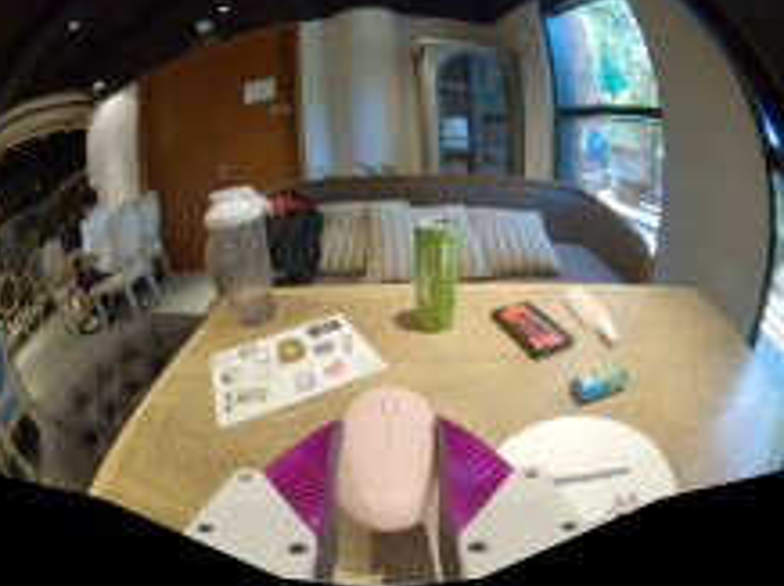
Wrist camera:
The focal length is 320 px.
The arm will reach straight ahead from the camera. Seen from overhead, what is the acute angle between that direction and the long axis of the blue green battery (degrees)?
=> 86 deg
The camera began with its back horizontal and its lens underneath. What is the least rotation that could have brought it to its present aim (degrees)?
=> 63 deg
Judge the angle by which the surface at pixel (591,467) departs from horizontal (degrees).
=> 1 deg
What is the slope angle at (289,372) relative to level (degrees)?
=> 2 deg
